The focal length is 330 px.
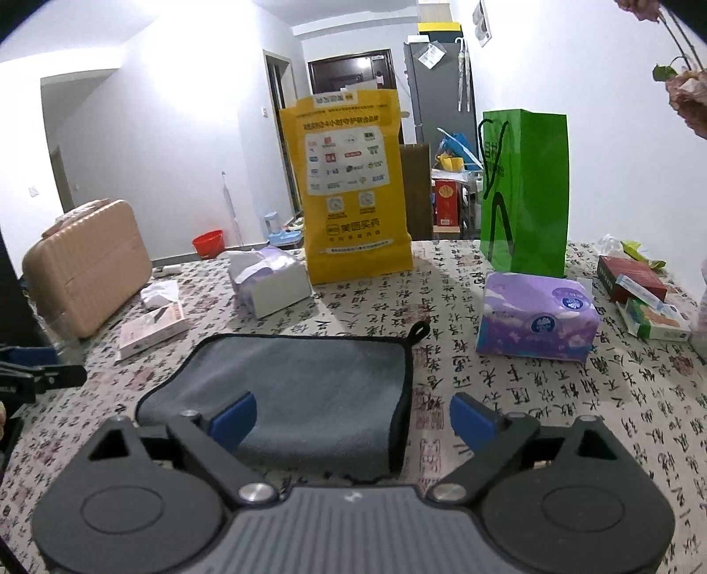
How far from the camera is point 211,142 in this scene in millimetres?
2402

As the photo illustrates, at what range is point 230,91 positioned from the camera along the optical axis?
213.8cm

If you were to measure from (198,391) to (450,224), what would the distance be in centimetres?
184.1

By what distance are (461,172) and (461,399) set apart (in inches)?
78.49

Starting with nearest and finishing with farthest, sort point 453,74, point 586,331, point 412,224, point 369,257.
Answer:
point 586,331
point 369,257
point 412,224
point 453,74

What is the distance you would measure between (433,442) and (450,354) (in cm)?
12.4

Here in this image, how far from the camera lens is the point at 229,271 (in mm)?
497

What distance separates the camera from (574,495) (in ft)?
0.153

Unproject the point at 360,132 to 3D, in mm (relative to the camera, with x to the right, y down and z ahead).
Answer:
(6, -258, 405)

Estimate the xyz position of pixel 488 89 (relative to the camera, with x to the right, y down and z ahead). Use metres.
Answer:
(0.939, -1.626, 1.777)

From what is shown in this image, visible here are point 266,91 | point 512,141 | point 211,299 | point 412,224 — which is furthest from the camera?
point 266,91

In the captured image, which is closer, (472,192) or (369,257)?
(369,257)

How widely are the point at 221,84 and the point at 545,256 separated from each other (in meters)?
2.918

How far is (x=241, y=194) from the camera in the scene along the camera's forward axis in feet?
8.717

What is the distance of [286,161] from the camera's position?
3.368 meters

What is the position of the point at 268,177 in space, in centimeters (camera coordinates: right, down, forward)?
(-86.5, -139.4, 296.3)

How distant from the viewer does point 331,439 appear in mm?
255

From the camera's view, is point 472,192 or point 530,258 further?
point 472,192

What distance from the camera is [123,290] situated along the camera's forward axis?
2.017 ft

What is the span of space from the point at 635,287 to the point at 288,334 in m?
0.524

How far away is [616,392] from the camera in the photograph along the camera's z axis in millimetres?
263

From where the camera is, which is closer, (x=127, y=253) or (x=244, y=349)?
(x=244, y=349)

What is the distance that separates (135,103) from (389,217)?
3.444m
